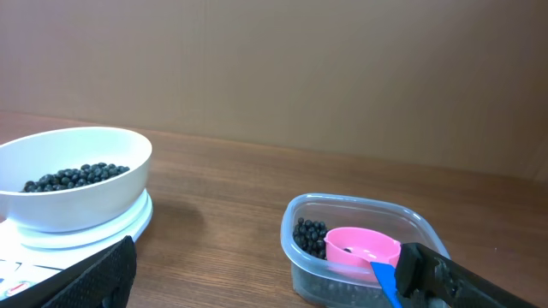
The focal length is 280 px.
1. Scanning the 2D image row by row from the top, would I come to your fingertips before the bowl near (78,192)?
no
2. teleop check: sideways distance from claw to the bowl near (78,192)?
7.1 inches to the left
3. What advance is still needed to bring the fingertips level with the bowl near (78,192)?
~5.7 inches
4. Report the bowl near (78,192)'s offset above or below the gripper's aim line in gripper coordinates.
2.7 inches down
